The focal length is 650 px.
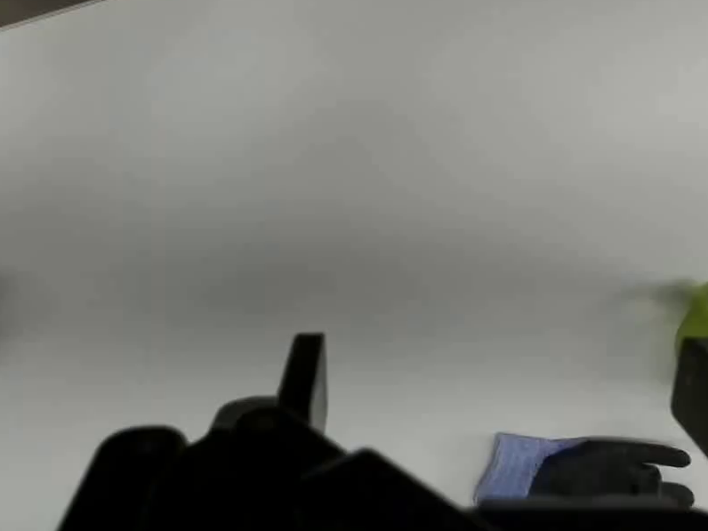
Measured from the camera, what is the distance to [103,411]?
0.508 m

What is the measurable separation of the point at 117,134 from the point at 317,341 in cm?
33.9

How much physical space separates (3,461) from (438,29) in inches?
18.08

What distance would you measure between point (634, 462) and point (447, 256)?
24.9 centimetres

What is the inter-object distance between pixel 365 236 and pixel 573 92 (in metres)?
0.174

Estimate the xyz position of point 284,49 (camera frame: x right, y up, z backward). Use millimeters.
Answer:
(-44, 138, -424)

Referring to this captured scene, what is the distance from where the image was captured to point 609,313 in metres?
0.501

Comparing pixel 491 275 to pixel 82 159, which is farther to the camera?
pixel 491 275

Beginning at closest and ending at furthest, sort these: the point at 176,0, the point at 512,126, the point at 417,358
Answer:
the point at 176,0
the point at 512,126
the point at 417,358

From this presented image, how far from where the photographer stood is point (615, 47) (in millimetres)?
435

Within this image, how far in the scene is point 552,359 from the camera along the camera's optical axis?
51.3 centimetres

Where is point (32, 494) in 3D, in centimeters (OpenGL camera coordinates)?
(-25.7, -18.4, -53.2)

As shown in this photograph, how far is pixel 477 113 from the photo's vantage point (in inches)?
17.50

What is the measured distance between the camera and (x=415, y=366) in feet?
1.670

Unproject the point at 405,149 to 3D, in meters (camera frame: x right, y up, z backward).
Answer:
(0.036, 0.080, -0.450)

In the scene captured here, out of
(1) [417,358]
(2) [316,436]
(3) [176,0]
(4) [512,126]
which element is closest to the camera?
(2) [316,436]

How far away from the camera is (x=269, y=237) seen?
0.466 metres

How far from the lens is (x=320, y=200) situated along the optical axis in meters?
0.459

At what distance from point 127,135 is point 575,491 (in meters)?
0.438

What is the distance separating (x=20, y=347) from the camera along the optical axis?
1.596 ft

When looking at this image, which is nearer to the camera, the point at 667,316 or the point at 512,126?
the point at 512,126

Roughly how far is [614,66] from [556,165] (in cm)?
7.5

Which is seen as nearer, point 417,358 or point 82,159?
point 82,159
